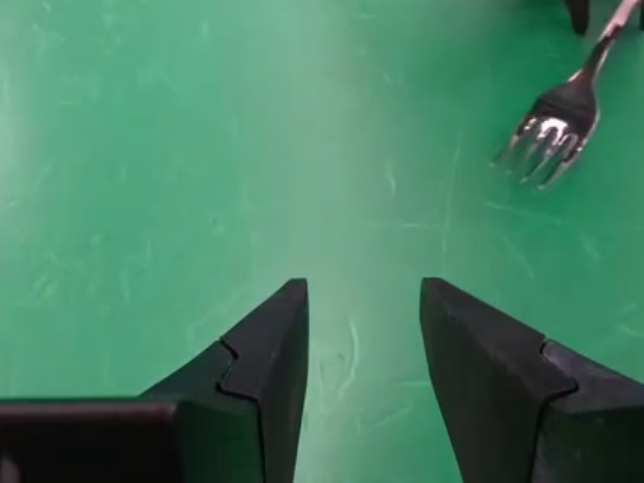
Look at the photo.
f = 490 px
how far away is the metal-tined fork at [558, 126] from the camera in this shot
Give it in millimeters. Return JSON.
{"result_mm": 197}
What lateral correction lines the TCP up with the metal-tined fork at [558, 126] in millimeters? Return JSON. Use signs: + is right.
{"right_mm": 86}
Work out whether, in its camera frame, the gripper shifts up or down to point straight at the metal-tined fork at [558, 126]. Return JSON.
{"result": "up"}
